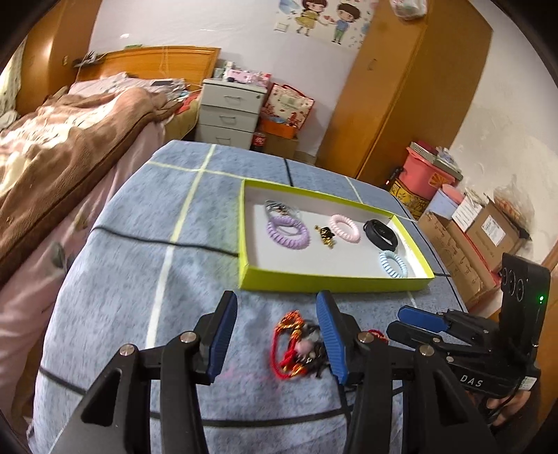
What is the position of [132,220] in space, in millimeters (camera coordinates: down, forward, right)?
(-22, 204, -163)

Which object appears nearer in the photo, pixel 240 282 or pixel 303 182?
pixel 240 282

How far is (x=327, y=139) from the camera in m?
1.616

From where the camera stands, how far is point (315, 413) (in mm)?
125

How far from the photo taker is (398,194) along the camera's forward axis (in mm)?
1055

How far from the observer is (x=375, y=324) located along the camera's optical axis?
0.207m

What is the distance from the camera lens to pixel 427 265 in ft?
0.881

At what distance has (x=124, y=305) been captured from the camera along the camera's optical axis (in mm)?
140

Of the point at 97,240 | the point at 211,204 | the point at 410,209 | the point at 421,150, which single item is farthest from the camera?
the point at 410,209

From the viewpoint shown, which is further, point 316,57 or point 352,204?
point 316,57

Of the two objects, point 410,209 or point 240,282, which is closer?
point 240,282

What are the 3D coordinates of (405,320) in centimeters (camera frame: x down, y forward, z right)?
(8.5, 18.7, 13.8)

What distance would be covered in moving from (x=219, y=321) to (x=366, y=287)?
7.25 inches

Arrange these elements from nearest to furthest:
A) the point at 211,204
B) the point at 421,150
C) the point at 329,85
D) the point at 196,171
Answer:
the point at 211,204 → the point at 196,171 → the point at 421,150 → the point at 329,85

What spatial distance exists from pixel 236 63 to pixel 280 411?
1893 mm

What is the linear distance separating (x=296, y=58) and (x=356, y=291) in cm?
179.5

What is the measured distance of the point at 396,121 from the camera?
0.881 metres

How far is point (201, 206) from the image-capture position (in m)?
0.258

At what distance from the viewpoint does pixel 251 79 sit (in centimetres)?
121.4

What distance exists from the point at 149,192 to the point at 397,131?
1.188 metres

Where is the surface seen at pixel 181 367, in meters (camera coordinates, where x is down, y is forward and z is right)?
(0.043, 0.059, -0.032)

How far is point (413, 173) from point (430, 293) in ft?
3.132

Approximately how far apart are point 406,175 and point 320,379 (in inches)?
47.36
